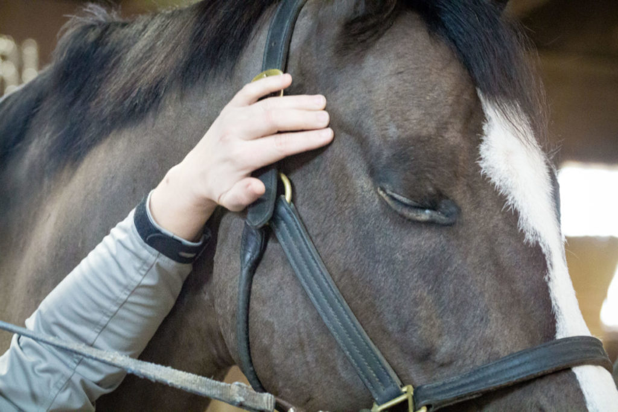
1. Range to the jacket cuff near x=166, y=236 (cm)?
Estimated at 75.2cm.
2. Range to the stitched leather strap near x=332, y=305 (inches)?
I'd estimate 27.8in.
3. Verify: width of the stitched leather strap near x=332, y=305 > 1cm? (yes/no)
Yes.
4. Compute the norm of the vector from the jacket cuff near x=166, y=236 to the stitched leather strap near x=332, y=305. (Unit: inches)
My estimate is 7.9in.
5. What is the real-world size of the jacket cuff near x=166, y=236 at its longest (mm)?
Estimated 86mm.
